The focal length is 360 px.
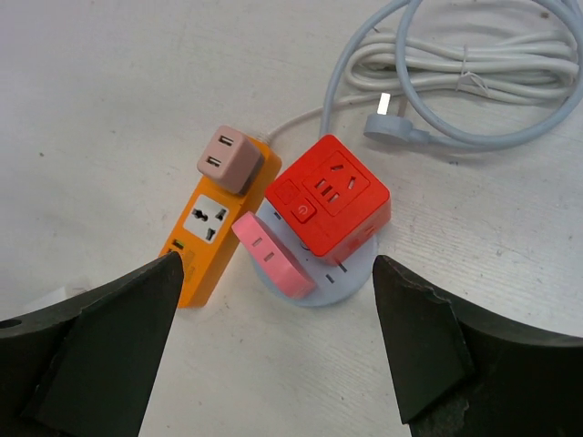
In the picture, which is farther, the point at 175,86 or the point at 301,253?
the point at 175,86

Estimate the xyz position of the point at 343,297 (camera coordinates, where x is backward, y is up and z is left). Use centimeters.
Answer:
(-26.5, -5.5, -3.9)

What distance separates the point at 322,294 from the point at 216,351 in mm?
118

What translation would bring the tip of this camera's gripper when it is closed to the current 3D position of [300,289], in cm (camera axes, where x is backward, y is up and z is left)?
(-7.9, -2.6, -1.2)

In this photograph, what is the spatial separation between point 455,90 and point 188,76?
26.5 cm

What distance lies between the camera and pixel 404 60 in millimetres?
255

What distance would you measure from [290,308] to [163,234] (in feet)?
0.487

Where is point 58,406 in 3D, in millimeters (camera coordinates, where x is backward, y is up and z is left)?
(-73, -38, 48)

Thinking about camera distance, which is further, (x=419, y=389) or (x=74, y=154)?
(x=74, y=154)

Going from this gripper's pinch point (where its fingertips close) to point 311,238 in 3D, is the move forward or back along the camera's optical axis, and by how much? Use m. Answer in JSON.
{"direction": "forward", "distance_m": 0.066}

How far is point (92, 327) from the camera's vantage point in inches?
3.32

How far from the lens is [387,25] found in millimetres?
323

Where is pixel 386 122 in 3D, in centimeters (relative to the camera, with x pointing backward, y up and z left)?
(-27.0, 7.7, -7.2)

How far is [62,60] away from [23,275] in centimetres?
26.8

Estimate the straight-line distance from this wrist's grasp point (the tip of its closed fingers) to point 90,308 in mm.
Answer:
76

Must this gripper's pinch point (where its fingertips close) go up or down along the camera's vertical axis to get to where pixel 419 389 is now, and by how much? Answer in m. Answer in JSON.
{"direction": "down", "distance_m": 0.029}

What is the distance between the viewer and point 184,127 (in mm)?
370

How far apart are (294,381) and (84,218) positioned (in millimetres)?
283

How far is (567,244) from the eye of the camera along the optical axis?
25.2 centimetres

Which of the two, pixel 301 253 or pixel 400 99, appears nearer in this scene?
pixel 301 253

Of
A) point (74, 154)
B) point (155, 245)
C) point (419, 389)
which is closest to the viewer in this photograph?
point (419, 389)

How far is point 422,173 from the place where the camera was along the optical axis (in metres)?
0.291

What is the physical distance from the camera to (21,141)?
44.0 cm

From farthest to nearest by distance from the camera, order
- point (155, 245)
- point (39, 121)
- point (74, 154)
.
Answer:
point (39, 121) → point (74, 154) → point (155, 245)

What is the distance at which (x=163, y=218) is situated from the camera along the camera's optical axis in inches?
14.04

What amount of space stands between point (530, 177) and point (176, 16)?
1.292ft

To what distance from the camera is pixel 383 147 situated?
0.304 m
